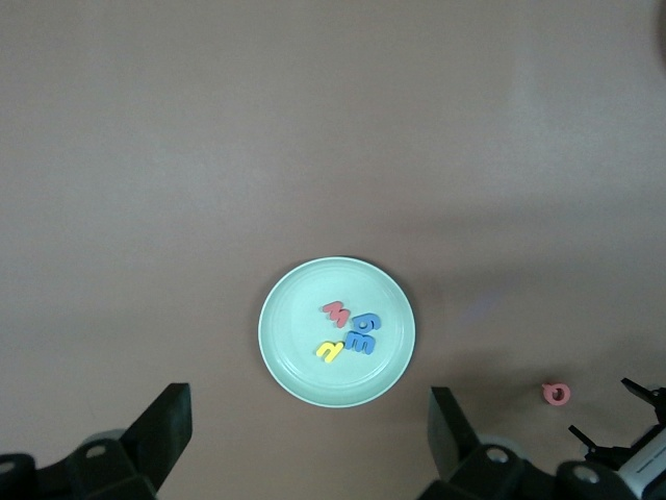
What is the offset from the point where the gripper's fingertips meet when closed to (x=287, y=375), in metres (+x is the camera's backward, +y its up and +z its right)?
(-0.369, -0.098, -0.054)

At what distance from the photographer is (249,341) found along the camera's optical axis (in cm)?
54.1

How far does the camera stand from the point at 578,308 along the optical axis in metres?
0.539

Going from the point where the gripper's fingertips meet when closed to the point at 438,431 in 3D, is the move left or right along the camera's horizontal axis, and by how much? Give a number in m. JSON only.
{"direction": "right", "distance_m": 0.045}

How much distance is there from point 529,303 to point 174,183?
0.490 metres

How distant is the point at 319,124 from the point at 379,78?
3.62 inches

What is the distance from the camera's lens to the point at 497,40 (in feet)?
1.614

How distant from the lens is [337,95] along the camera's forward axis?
0.499 m

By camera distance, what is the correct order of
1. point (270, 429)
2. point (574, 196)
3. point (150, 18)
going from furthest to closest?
point (270, 429), point (574, 196), point (150, 18)

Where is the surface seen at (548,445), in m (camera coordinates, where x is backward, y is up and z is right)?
(-0.567, -0.270, 0.302)

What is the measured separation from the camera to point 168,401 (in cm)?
13.2

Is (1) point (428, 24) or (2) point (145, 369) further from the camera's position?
(2) point (145, 369)

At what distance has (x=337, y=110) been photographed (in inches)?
19.75

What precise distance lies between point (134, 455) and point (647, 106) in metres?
0.643

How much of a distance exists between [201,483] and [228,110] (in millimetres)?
513

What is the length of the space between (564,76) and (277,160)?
0.374 meters

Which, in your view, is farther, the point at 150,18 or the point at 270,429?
the point at 270,429

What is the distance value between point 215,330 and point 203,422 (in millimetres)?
134

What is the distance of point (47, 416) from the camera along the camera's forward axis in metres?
0.553

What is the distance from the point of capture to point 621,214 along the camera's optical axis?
0.522 metres

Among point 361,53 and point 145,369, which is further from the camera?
point 145,369

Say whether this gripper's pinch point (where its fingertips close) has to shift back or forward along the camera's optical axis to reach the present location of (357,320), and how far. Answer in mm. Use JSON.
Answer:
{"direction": "forward", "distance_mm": 364}

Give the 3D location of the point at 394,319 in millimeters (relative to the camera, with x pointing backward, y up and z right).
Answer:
(-528, -85, 77)

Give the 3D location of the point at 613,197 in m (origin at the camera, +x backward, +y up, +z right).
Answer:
(-0.518, 0.074, 0.360)

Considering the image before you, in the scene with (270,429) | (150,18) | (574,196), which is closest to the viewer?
(150,18)

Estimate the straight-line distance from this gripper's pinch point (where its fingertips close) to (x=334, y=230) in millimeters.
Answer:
369

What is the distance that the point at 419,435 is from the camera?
0.562m
